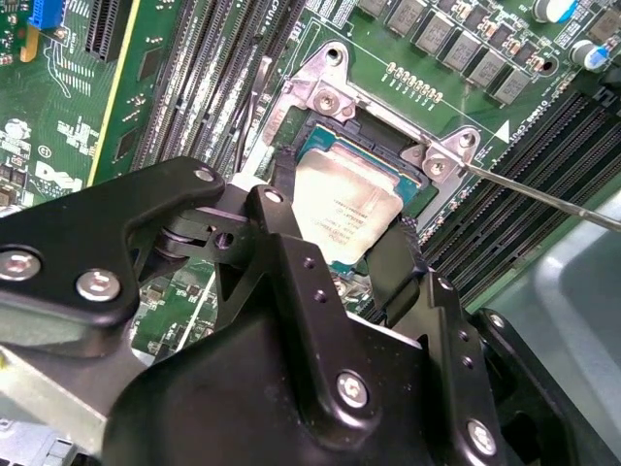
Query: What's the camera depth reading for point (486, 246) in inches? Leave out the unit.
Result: 6.4
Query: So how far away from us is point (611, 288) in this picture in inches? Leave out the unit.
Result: 5.4
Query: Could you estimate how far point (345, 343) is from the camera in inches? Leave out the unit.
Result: 2.7
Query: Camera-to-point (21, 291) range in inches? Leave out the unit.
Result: 2.2
